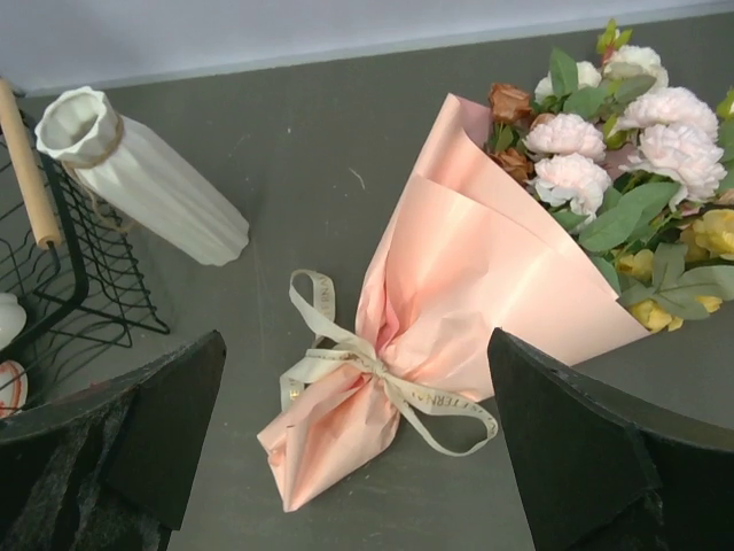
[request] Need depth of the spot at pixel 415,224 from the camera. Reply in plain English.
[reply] I'd say 43.9 cm.
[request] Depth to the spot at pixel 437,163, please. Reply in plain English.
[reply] That's 45.1 cm.
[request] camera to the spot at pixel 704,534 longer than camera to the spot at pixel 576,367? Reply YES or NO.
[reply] NO
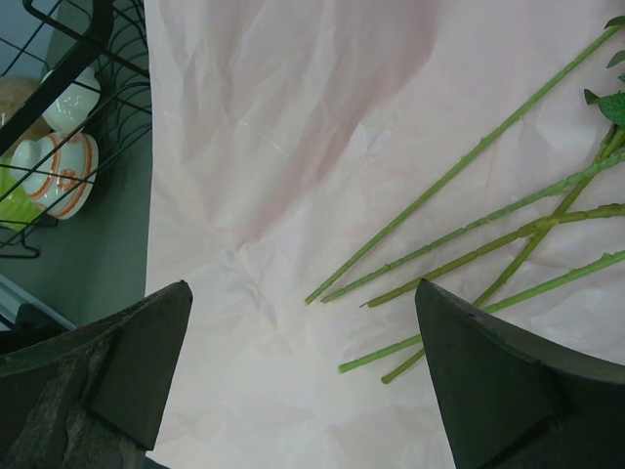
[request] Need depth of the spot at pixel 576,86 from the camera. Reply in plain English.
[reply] I'd say 25.0 cm.
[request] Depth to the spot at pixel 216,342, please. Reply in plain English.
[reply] That's 35.3 cm.
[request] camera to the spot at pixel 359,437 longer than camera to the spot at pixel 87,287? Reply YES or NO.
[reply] NO
